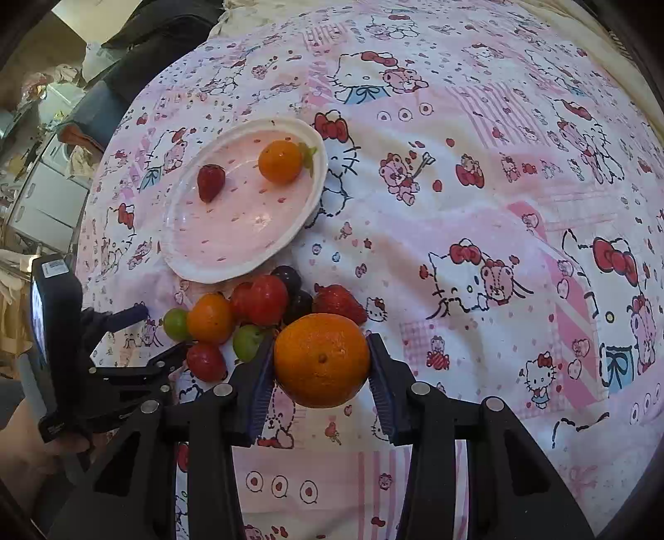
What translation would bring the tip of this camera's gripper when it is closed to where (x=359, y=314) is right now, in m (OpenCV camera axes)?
(0.024, -0.012, 0.038)

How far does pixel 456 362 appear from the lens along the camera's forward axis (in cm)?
13.8

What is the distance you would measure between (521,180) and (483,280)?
0.333 ft

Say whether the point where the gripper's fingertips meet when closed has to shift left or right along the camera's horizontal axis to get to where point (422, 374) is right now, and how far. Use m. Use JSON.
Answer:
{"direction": "right", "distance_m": 0.063}

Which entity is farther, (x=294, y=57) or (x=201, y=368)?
(x=294, y=57)

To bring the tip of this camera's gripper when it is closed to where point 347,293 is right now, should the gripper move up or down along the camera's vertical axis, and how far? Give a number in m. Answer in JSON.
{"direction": "up", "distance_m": 0.025}

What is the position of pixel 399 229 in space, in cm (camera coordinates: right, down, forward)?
(5.6, -3.4, 17.6)

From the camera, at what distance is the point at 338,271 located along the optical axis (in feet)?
0.621

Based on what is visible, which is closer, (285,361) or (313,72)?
(285,361)

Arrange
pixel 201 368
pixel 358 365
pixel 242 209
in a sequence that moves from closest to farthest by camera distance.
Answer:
pixel 358 365
pixel 201 368
pixel 242 209

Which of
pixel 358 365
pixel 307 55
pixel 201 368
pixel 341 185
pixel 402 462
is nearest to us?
pixel 358 365

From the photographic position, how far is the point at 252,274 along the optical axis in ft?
0.692

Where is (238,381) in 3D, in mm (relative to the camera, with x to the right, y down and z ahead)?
(-29, 37, 81)

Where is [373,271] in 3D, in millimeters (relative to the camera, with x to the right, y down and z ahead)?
(36, -3, 177)

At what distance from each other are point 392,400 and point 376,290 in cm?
10.8

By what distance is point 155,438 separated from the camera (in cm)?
4.9

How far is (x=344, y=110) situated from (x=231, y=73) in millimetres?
323

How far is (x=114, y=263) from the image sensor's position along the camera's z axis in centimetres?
28.8

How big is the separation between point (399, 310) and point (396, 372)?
83 mm

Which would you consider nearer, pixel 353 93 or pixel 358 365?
pixel 358 365

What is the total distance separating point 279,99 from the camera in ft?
0.901

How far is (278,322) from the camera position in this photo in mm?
178

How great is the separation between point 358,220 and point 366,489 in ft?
0.616

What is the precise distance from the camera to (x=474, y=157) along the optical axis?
0.173 m

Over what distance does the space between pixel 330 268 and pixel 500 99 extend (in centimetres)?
25.4

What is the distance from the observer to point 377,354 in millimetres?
97

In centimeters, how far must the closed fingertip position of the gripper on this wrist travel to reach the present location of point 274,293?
6.1
